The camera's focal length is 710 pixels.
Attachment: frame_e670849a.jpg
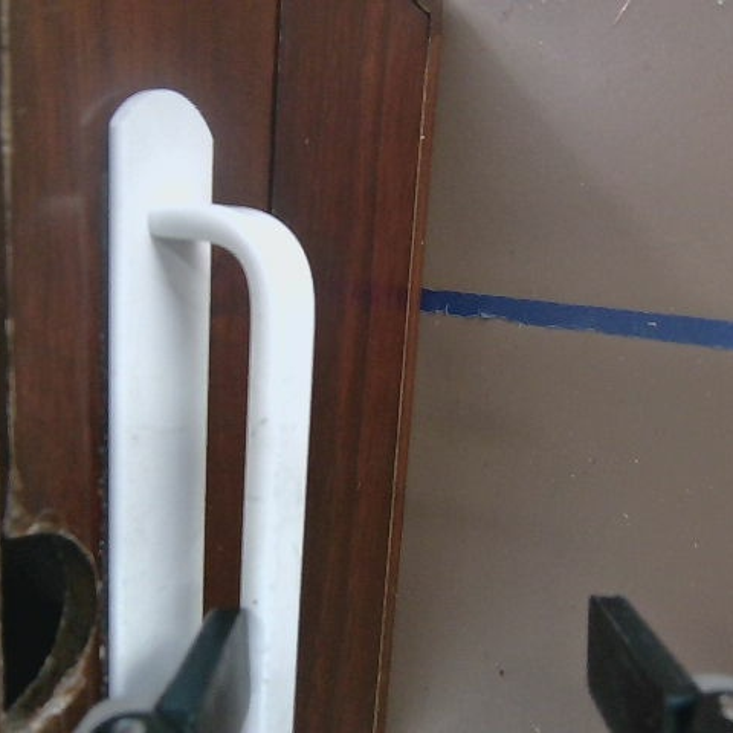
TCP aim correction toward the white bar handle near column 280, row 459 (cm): 3 left / 4 up
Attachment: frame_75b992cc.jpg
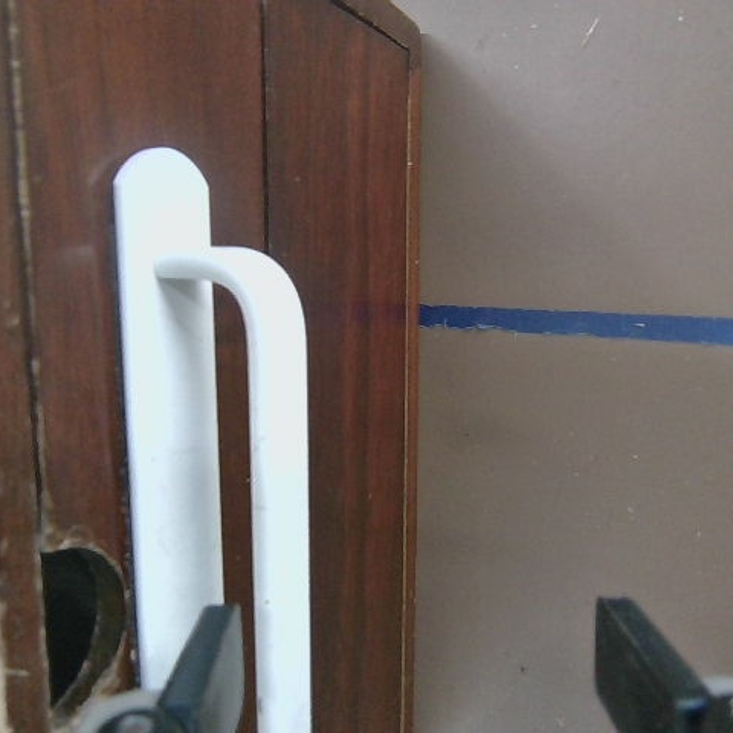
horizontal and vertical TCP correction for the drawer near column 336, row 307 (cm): 2 left / 7 up
